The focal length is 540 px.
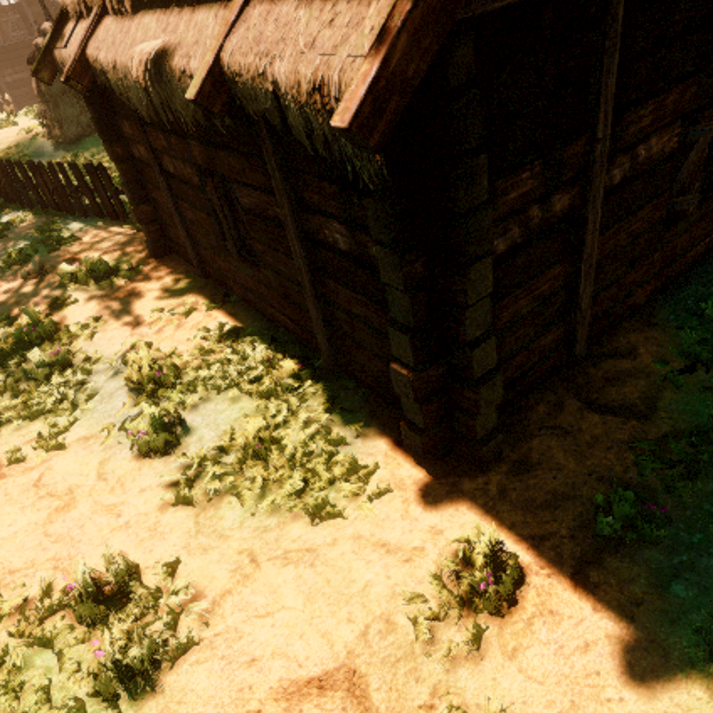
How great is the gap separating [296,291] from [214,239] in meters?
2.31

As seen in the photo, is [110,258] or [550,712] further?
[110,258]

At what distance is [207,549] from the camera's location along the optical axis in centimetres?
499

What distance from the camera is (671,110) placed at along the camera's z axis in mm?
5197

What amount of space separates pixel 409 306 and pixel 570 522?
2.32 metres

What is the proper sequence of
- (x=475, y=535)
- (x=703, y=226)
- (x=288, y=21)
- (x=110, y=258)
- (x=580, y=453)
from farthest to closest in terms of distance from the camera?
1. (x=110, y=258)
2. (x=703, y=226)
3. (x=580, y=453)
4. (x=475, y=535)
5. (x=288, y=21)

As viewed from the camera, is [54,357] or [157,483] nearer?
[157,483]

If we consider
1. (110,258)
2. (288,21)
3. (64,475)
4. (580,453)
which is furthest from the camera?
(110,258)

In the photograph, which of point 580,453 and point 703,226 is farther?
point 703,226

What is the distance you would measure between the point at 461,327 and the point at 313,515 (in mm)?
2272

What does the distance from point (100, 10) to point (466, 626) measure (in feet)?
27.3

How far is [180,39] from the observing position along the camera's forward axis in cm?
525

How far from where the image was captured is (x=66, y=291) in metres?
10.2

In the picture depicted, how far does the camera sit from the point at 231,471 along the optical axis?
226 inches

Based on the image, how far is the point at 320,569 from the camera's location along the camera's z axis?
4.60 meters

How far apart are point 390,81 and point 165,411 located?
16.5 ft

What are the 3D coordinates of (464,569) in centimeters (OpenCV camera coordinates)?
(90, 177, 434)

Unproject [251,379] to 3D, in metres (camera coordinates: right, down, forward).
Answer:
(-1.33, 0.31, 6.89)

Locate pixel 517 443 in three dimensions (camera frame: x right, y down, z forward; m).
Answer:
(1.61, 0.88, 5.30)

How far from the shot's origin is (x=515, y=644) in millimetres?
3797

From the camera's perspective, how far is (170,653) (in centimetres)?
425

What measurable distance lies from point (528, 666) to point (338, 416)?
126 inches

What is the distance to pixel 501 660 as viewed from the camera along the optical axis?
373cm
